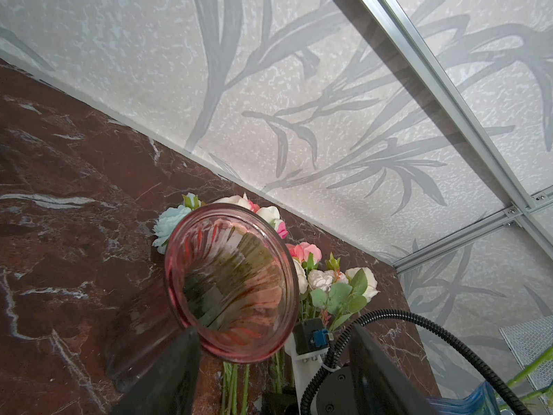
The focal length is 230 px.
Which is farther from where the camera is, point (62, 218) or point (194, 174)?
point (194, 174)

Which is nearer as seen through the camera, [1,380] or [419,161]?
[1,380]

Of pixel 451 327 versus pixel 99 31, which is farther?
pixel 451 327

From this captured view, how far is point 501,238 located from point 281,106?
28.87 inches

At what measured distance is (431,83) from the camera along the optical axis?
0.40 m

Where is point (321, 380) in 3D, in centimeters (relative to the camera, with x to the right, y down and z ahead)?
(4.6, 16.5, 23.7)

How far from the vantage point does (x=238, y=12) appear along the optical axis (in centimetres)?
35.4

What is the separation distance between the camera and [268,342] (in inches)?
5.64

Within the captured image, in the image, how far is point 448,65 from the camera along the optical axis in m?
0.42

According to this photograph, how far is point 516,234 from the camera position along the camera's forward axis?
0.66 m

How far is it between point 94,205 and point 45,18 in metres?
0.28

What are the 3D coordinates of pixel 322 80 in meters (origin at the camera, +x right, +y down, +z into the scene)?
(0.084, -0.218, 0.428)

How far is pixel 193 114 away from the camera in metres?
0.46

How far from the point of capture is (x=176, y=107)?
0.45 m

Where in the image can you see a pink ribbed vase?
(230, 284)

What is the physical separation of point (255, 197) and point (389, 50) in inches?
14.39

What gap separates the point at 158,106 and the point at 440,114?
56.6cm

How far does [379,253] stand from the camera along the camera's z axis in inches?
33.03
